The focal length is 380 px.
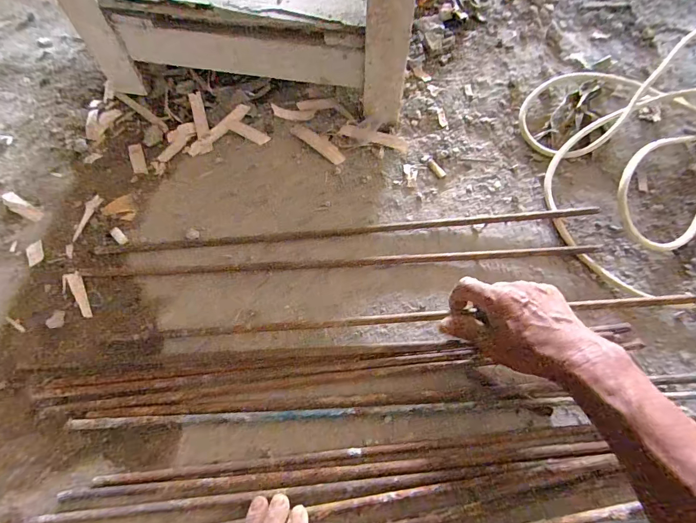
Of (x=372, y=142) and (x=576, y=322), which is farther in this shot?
(x=372, y=142)

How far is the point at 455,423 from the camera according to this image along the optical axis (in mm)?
395

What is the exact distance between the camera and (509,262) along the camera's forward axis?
0.480 m

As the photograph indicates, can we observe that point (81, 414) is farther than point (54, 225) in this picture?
No

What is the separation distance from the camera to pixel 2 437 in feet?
1.338

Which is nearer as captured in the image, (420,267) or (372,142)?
(420,267)

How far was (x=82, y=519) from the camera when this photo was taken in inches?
14.64

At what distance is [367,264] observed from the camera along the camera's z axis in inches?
19.12

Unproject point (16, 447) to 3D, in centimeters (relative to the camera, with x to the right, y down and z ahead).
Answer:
(-34.6, 19.4, 40.4)

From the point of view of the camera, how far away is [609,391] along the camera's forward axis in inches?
11.67

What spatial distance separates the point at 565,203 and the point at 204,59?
1.850ft

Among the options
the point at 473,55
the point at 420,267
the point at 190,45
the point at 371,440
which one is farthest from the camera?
the point at 473,55

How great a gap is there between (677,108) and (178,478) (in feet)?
2.735

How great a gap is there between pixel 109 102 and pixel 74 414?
46.7 cm

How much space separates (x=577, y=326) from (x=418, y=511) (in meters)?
0.225

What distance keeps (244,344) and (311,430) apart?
122 mm

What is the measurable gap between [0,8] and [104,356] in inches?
29.06

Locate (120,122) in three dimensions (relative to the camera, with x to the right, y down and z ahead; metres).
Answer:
(-0.352, -0.215, 0.596)

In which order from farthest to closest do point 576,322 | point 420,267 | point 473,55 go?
1. point 473,55
2. point 420,267
3. point 576,322

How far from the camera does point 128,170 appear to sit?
558 mm

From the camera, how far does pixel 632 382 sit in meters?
0.299

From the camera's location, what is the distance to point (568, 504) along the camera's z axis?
36.4cm

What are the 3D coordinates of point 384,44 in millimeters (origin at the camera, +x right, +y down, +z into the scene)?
(44, -264, 467)
